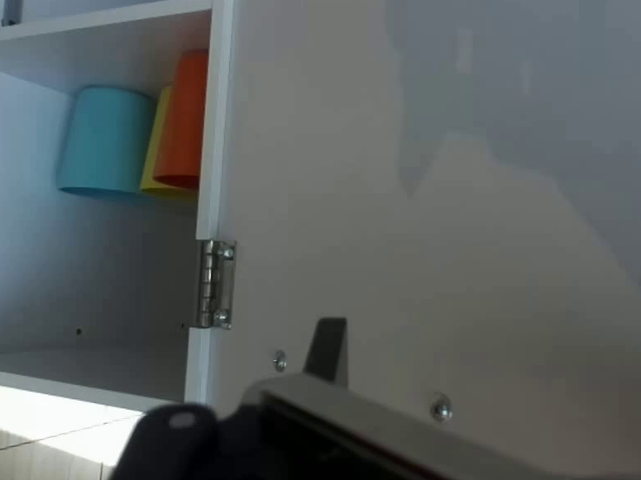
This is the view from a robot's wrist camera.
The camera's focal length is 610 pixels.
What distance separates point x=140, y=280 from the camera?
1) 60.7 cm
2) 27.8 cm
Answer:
1
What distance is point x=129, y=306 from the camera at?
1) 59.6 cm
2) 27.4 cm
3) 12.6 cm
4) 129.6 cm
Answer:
1
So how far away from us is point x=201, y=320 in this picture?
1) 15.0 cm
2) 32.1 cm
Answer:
2
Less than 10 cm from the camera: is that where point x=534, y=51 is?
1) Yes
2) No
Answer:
2
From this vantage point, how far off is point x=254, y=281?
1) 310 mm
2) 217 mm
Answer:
1
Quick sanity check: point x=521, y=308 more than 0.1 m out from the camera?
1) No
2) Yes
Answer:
2
